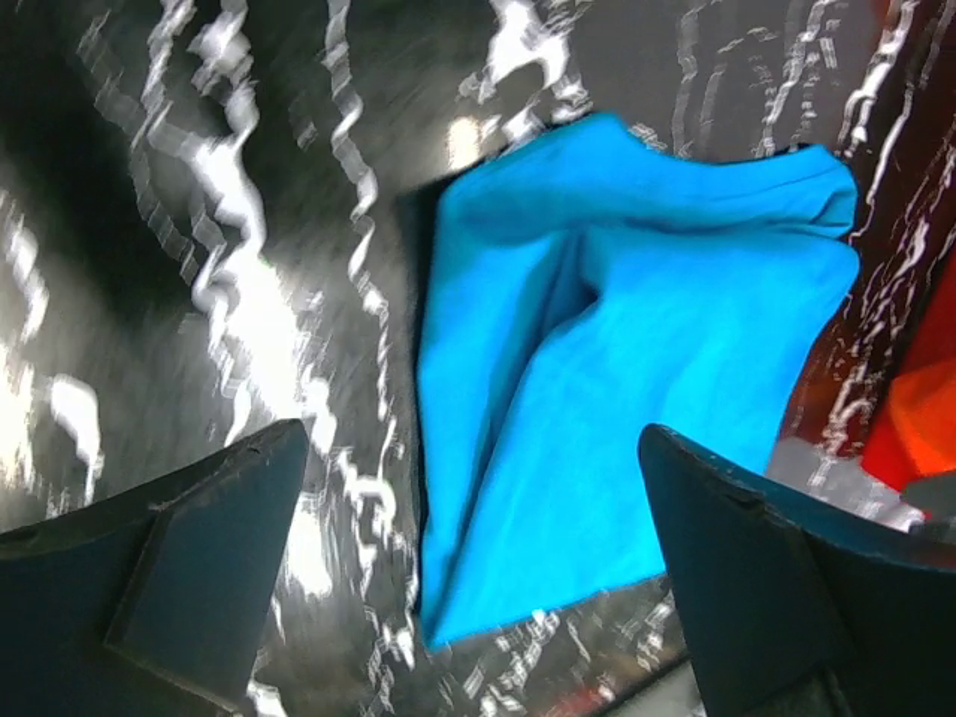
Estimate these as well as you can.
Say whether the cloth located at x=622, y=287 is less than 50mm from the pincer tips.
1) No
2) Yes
1
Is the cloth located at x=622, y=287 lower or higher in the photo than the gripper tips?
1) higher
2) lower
1
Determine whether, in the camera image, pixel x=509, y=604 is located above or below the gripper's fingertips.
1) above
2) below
2
